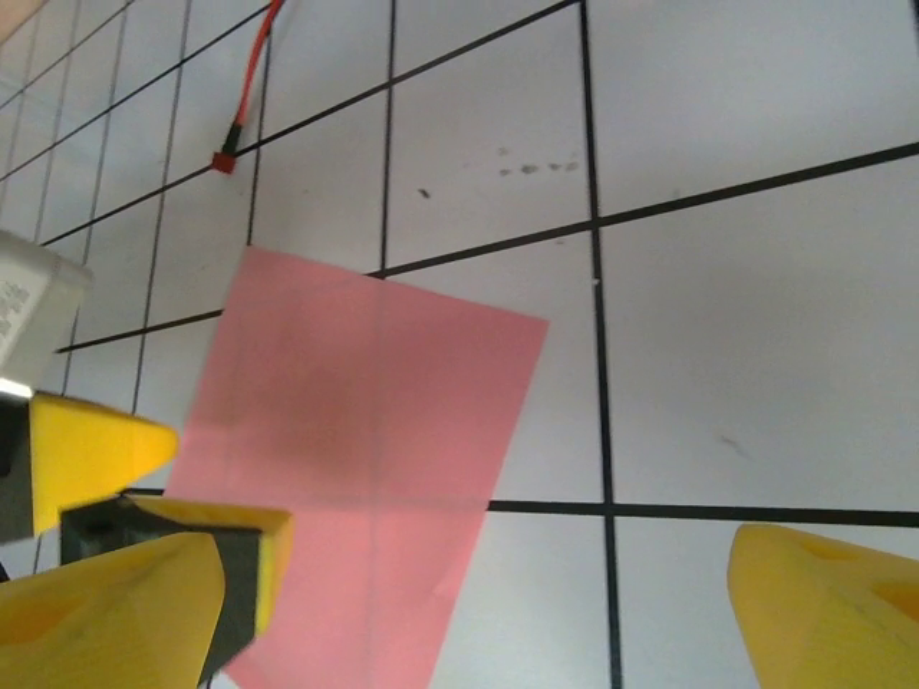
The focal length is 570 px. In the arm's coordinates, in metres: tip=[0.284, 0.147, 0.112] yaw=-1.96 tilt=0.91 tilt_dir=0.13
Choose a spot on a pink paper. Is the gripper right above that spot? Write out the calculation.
Pink paper: pixel (359, 402)
Where the gripper would land: (647, 537)
Gap right in the picture ~ -0.118 m
Gap up in the picture ~ 0.056 m
Picture right, in the arm's axes = (cos(yaw), sin(yaw)) = (cos(-1.96), sin(-1.96)) = (-0.379, -0.925)
Picture up, in the arm's axes = (-sin(yaw), cos(yaw)) = (0.925, -0.379)
Move = gap right * picture right + gap up * picture up = -0.118 * (-0.379, -0.925) + 0.056 * (0.925, -0.379) = (0.097, 0.088) m
New position = tip + move = (0.284, 0.147) + (0.097, 0.088) = (0.381, 0.235) m
Length of the move = sqrt(0.097**2 + 0.088**2) = 0.131 m
Lined up (within 0.02 m)? 0.131 >= 0.02, so no
